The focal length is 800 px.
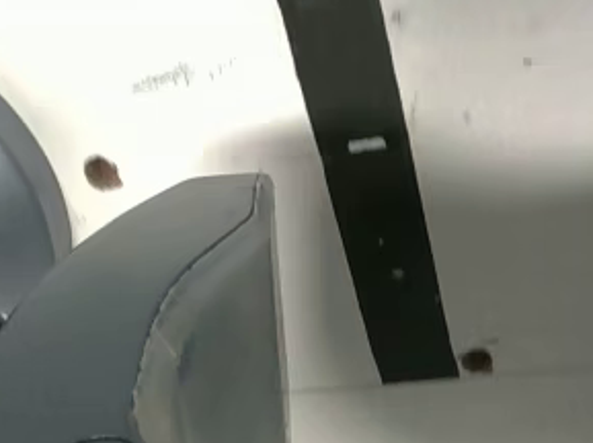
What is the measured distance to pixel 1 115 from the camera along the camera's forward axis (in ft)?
0.590

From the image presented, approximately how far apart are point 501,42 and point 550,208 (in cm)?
4.0

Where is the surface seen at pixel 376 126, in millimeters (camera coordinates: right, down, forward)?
(17, -20, 174)

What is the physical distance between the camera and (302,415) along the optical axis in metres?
0.220

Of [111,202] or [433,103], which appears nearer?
[433,103]

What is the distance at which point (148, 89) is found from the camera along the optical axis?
17.7cm

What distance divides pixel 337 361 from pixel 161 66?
0.088m

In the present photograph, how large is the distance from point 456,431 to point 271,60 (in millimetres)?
112

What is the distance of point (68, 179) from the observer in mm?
192

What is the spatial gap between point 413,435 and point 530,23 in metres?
0.115

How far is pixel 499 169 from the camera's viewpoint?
0.575 ft

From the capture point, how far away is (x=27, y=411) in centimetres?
7.7

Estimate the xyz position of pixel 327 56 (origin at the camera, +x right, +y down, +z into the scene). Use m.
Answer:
(0.006, -0.034, 0.168)

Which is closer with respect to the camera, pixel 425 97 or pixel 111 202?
pixel 425 97

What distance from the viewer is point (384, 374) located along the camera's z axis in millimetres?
209

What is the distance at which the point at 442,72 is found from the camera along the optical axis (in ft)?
0.546

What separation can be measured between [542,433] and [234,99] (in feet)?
0.392

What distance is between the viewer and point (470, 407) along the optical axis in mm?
210

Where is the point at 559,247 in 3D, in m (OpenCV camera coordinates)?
(0.059, 0.006, 0.183)

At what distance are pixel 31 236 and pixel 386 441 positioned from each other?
0.110 metres
